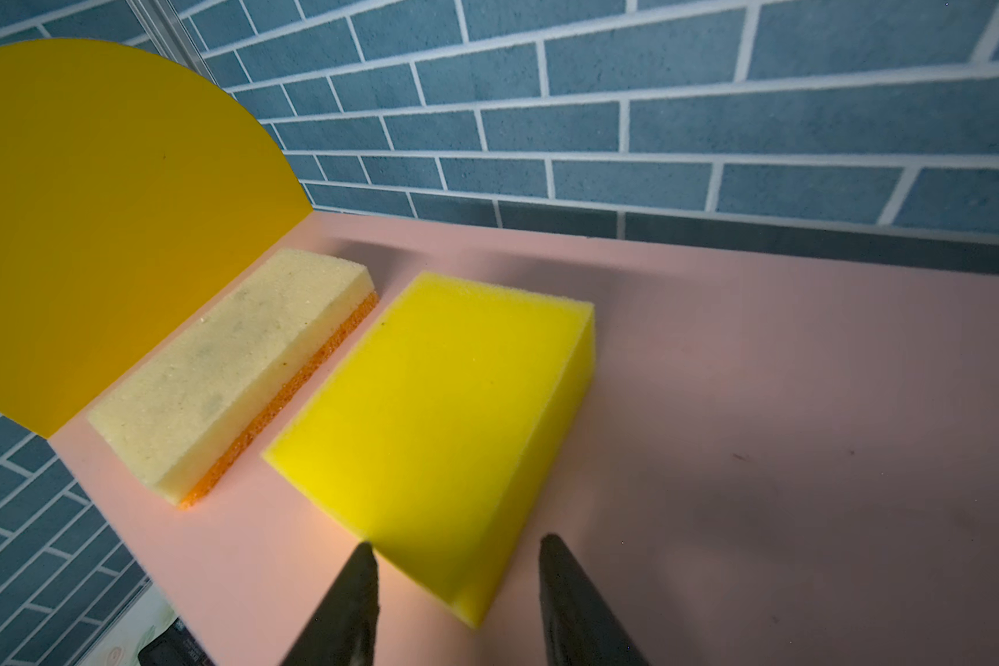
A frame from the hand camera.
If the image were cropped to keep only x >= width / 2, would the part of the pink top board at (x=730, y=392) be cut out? no
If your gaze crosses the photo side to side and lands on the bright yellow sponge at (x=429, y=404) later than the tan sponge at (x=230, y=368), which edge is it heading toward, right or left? right
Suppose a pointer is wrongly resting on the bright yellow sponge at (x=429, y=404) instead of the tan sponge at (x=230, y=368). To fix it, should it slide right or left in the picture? left
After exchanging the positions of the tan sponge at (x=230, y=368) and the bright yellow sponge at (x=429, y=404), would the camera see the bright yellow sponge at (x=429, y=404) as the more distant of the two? yes
